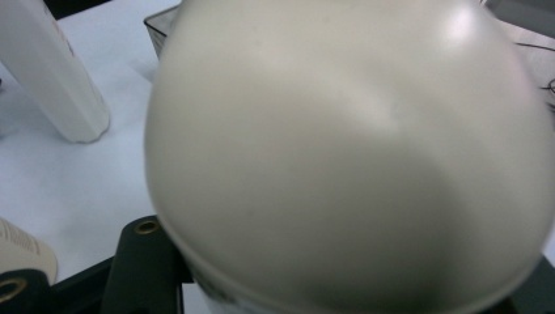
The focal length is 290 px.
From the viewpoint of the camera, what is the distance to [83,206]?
271 mm

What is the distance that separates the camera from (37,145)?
1.026 ft

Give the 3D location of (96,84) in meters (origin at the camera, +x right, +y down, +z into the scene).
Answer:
(-0.241, -0.096, 0.376)

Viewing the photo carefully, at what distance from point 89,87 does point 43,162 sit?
95 millimetres

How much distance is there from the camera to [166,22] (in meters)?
0.310

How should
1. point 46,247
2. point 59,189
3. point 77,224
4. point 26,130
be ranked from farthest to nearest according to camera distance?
1. point 26,130
2. point 59,189
3. point 77,224
4. point 46,247

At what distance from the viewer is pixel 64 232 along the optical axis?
0.256 meters

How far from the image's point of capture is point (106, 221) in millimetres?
263

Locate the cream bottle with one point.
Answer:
(354, 151)

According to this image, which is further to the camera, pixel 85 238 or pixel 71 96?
pixel 71 96

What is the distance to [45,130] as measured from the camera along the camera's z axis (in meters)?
0.327

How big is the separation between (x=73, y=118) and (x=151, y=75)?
0.422ft

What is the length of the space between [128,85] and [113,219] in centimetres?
19.3

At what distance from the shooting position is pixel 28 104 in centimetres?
35.1

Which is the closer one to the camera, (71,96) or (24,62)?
(24,62)

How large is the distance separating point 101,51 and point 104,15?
0.109 metres

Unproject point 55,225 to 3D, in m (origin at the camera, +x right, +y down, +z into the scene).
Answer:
(-0.203, 0.064, 0.259)

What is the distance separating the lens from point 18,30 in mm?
219
